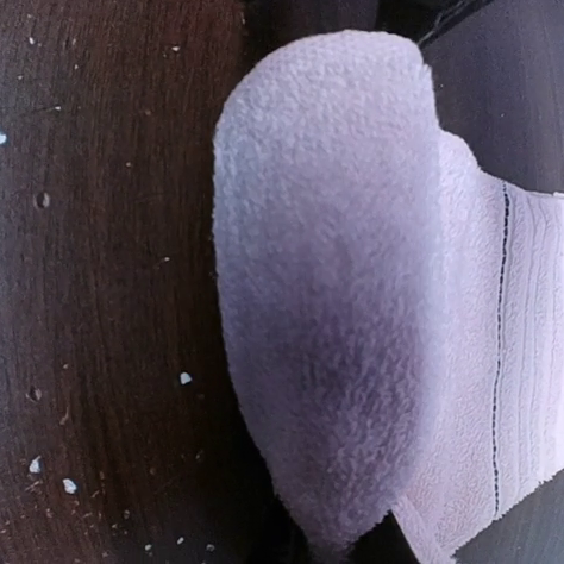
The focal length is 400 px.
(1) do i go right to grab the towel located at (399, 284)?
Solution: Yes.
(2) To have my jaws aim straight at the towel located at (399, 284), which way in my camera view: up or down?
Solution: Up.
